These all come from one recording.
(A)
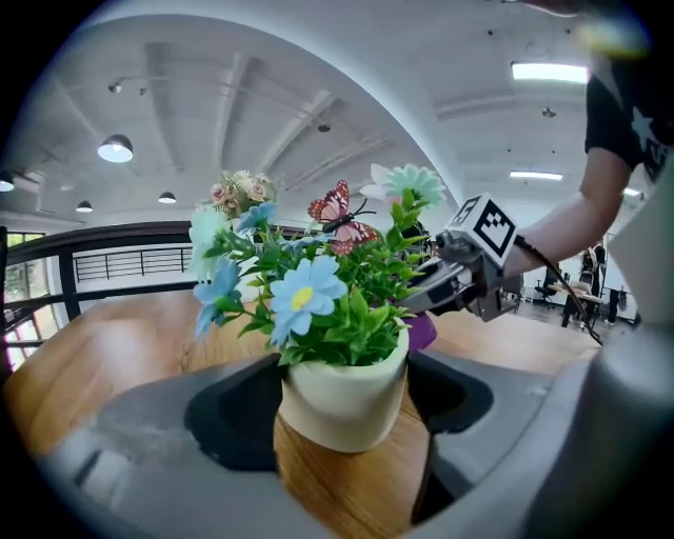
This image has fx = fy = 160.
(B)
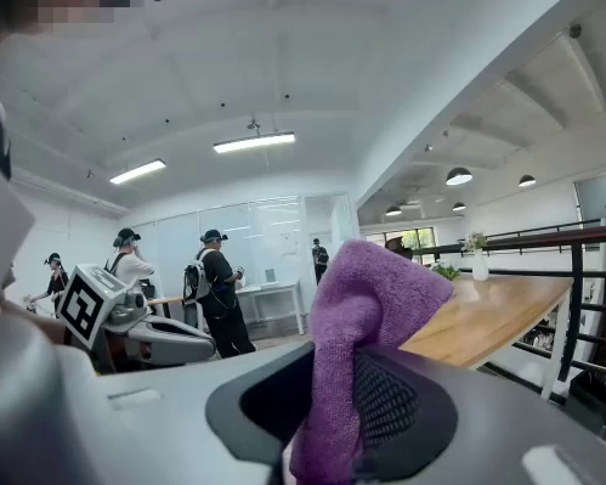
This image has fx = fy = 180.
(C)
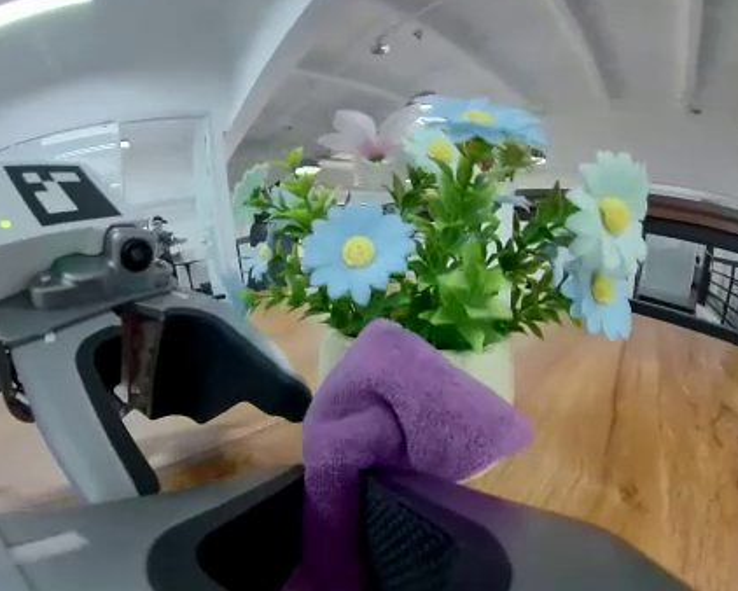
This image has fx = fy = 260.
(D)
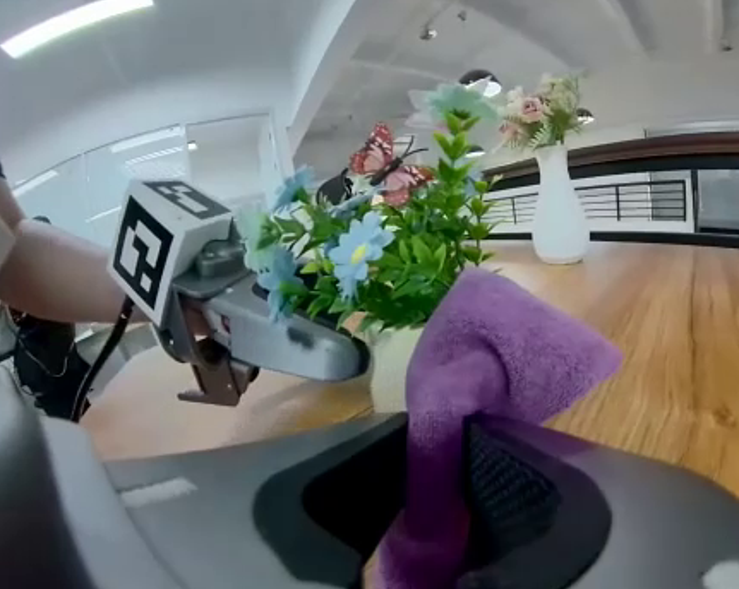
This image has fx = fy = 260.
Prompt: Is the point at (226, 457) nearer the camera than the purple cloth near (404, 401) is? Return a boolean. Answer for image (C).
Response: False

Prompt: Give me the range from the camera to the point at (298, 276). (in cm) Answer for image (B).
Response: 377.7 cm

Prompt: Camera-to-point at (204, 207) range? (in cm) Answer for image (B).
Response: 394.7 cm

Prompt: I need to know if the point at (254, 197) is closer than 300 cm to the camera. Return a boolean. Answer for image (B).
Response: False

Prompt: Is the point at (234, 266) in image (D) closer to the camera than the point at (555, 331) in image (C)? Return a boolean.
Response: True

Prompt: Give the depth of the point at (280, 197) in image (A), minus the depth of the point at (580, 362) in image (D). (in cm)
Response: 536.6 cm

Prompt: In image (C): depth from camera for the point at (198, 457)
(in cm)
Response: 13.7 cm

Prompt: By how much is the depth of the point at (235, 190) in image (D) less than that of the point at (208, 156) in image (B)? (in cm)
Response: 85.2 cm

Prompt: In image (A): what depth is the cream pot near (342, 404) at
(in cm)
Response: 6.7 cm

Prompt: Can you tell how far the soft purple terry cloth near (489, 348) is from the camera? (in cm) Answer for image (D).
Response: 9.6 cm

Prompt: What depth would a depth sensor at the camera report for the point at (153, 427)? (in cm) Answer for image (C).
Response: 16.1 cm

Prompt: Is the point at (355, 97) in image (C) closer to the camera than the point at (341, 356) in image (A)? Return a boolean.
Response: False

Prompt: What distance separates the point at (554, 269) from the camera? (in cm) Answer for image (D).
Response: 35.2 cm

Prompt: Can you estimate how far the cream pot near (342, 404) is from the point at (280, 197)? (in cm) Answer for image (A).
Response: 652.9 cm

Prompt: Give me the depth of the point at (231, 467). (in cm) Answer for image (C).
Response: 13.2 cm

